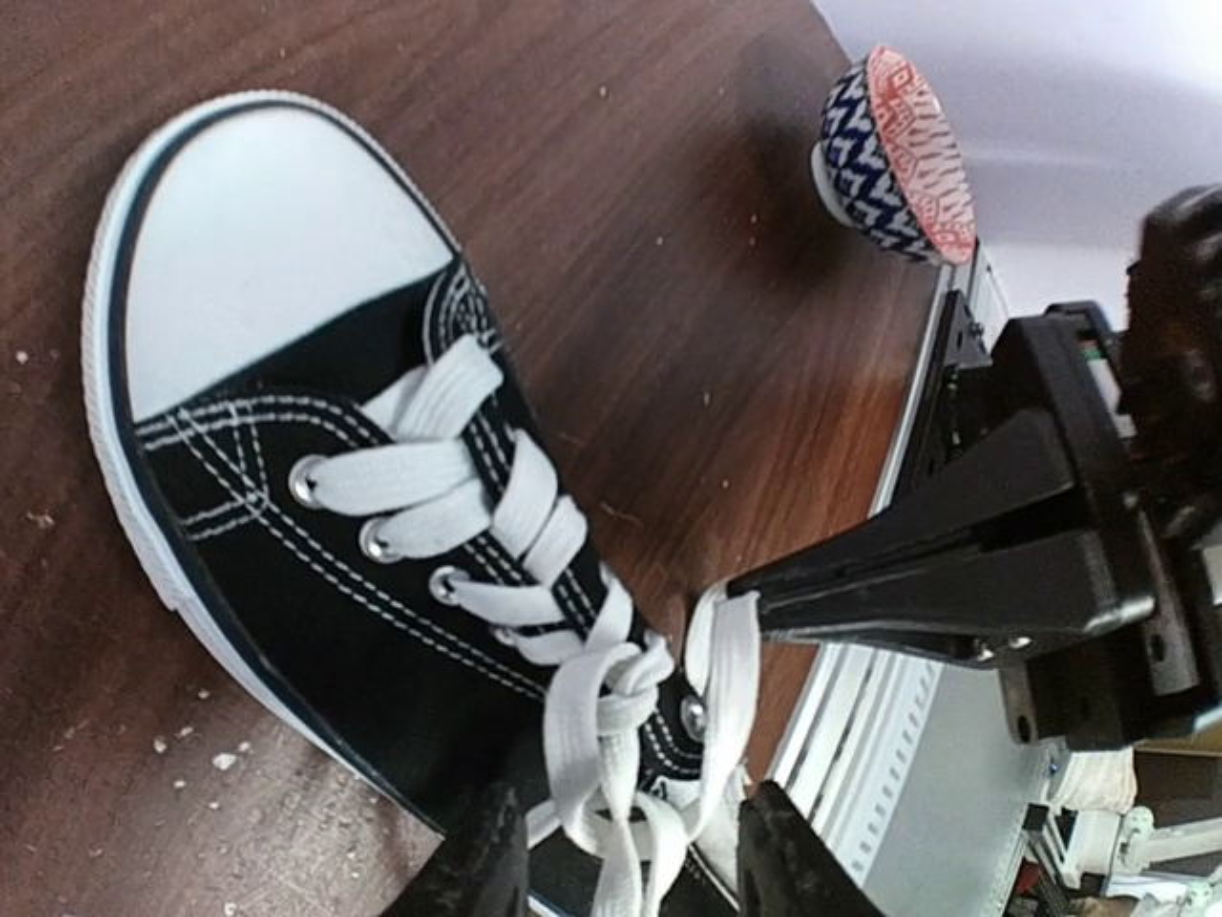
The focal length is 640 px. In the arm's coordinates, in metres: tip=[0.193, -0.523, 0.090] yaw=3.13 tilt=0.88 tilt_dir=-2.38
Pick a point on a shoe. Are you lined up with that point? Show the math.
Shoe: at (337, 495)
Spot straight below the gripper: (578, 787)
Offset right in the image ~ -0.038 m
Offset up in the image ~ 0.051 m
Image right, in the arm's axes = (cos(yaw), sin(yaw)) = (cos(3.13), sin(3.13)) = (-1.000, 0.012)
Image up, in the arm's axes = (-sin(yaw), cos(yaw)) = (-0.012, -1.000)
Move = offset right * image right + offset up * image up = -0.038 * (-1.000, 0.012) + 0.051 * (-0.012, -1.000) = (0.037, -0.051) m
Target = tip + move = (0.193, -0.523) + (0.037, -0.051) = (0.230, -0.574) m
Length of the move = sqrt(0.037**2 + (-0.051)**2) = 0.063 m
Lined up (within 0.02 m)? 0.063 >= 0.02, so no
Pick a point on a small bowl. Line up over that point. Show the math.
Small bowl: at (888, 172)
Spot straight below the gripper: (578, 787)
Offset right in the image ~ 0.154 m
Offset up in the image ~ 0.199 m
Image right, in the arm's axes = (cos(yaw), sin(yaw)) = (cos(3.13), sin(3.13)) = (-1.000, 0.012)
Image up, in the arm's axes = (-sin(yaw), cos(yaw)) = (-0.012, -1.000)
Move = offset right * image right + offset up * image up = 0.154 * (-1.000, 0.012) + 0.199 * (-0.012, -1.000) = (-0.156, -0.197) m
Target = tip + move = (0.193, -0.523) + (-0.156, -0.197) = (0.037, -0.720) m
Length of the move = sqrt((-0.156)**2 + (-0.197)**2) = 0.251 m
Already lined up (within 0.02 m)? 0.251 >= 0.02, so no
